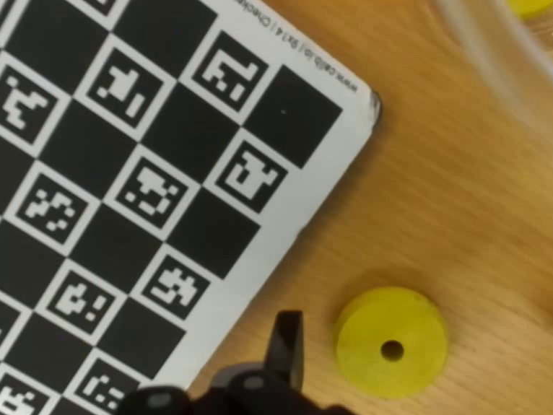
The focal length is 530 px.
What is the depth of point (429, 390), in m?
0.18
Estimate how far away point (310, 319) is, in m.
0.17
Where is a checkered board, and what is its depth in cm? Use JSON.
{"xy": [62, 239], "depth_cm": 15.1}
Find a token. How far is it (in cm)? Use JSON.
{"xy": [391, 341], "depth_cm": 17.0}
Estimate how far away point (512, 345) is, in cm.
17.6
